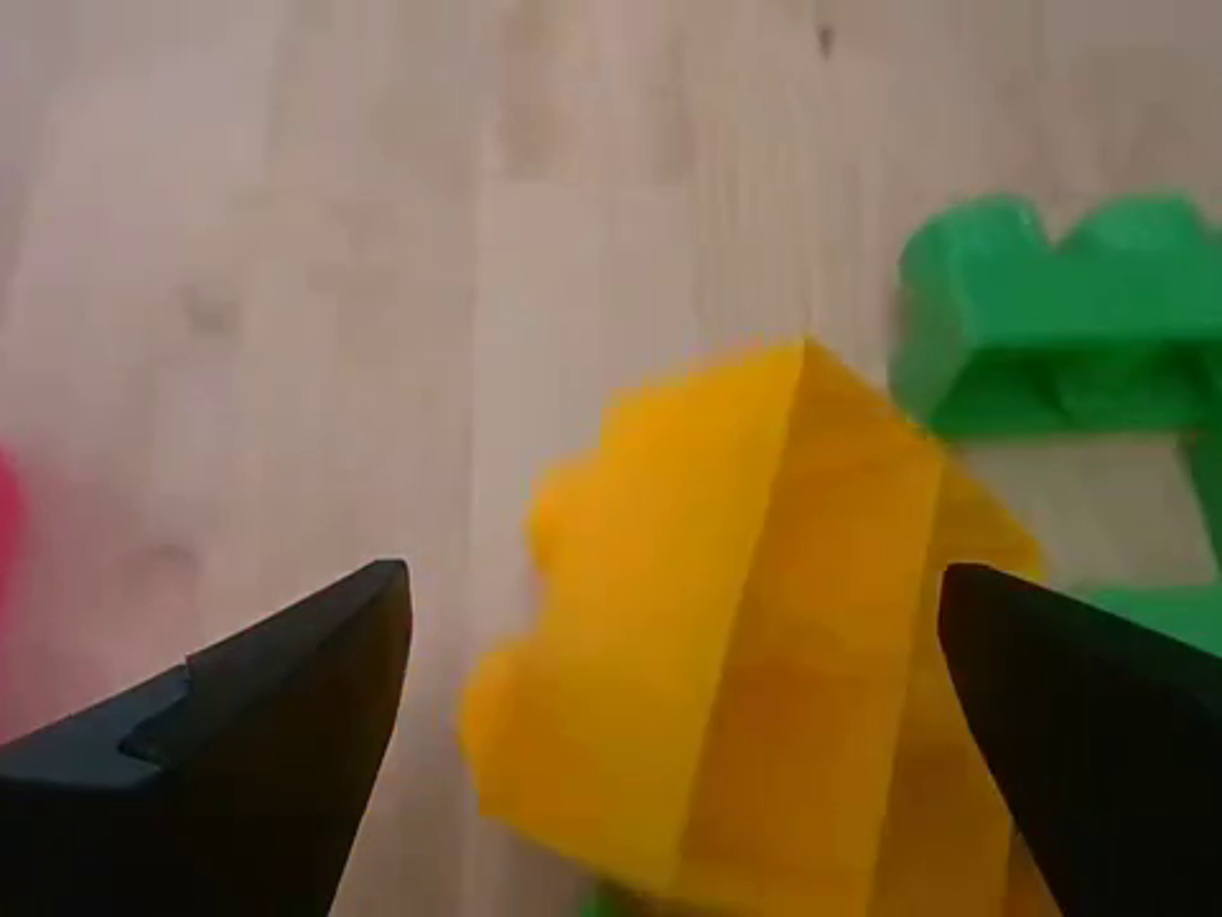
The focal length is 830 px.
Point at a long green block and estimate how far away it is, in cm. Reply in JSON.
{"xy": [1157, 322], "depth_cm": 12.6}
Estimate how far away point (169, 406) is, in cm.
14.6
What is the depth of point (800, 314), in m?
0.16
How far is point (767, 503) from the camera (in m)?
0.09
